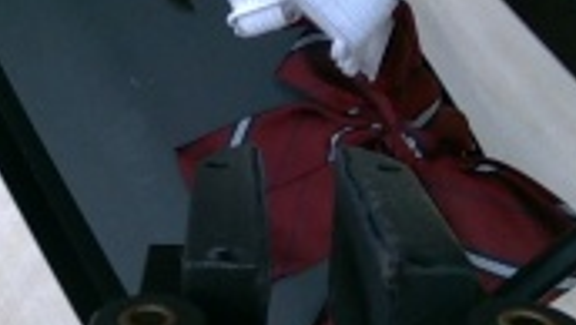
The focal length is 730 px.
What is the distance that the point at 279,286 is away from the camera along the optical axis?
284 millimetres

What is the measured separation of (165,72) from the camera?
297 millimetres

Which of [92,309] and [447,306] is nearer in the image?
[447,306]

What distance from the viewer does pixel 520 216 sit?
0.23 metres

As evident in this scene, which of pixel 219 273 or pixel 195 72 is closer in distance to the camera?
pixel 219 273

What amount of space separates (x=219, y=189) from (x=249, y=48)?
0.21 meters

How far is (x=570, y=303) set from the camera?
0.28 m

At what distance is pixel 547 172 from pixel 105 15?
0.616ft

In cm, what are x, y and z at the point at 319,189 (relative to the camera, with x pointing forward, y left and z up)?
(28.6, -1.2, -1.0)

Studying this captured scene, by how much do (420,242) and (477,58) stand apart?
0.747 feet

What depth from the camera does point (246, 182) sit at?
0.09 metres

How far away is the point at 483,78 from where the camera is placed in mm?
290

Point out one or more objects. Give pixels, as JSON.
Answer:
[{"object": "bow tie", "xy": [386, 128]}]

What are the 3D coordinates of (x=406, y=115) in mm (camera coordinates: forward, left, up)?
(249, -39, 16)

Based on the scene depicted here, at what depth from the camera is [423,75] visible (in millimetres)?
256

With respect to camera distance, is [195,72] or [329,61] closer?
[329,61]

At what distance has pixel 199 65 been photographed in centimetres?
29.6

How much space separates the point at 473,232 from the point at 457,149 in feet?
0.09
